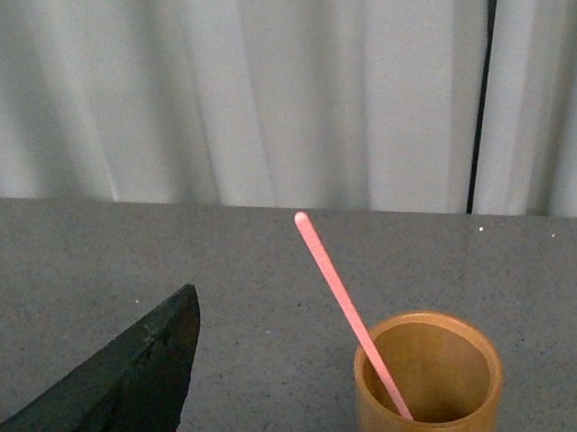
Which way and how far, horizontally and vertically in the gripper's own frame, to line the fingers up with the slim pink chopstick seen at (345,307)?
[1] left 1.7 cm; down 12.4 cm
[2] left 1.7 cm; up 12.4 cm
1
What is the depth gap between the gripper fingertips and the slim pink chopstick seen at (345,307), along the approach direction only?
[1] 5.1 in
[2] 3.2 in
1
